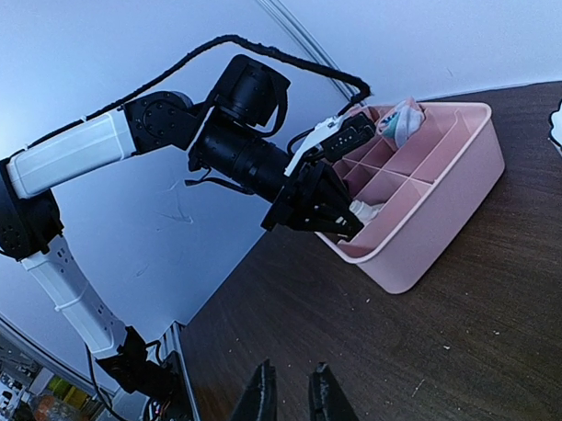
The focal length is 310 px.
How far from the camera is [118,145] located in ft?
0.986

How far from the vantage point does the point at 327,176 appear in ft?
1.077

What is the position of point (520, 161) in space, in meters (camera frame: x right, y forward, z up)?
(0.290, 0.298, 0.059)

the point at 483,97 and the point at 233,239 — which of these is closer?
the point at 483,97

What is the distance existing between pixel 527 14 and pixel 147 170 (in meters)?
0.752

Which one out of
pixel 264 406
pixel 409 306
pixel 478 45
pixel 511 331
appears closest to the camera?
pixel 264 406

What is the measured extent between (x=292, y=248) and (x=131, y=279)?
383mm

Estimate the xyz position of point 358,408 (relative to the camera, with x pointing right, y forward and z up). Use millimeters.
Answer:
(73, 251, -190)

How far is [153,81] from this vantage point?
0.460 meters

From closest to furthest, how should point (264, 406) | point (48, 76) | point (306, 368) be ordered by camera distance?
point (264, 406)
point (306, 368)
point (48, 76)

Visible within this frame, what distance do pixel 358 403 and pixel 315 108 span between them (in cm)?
68.0

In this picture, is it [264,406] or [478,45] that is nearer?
[264,406]

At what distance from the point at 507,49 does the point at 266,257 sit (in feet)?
1.890

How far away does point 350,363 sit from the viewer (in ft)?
0.976

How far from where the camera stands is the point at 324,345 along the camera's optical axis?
0.343 meters

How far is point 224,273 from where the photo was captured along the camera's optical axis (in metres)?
0.728

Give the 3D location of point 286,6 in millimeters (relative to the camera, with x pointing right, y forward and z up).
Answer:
(12, 666, 509)

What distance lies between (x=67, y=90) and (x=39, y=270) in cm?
40.9

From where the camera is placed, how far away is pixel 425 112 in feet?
1.211

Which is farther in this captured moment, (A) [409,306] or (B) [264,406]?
(A) [409,306]

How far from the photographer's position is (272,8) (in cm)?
66.8

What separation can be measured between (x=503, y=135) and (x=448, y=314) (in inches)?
10.43

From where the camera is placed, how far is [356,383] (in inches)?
10.81
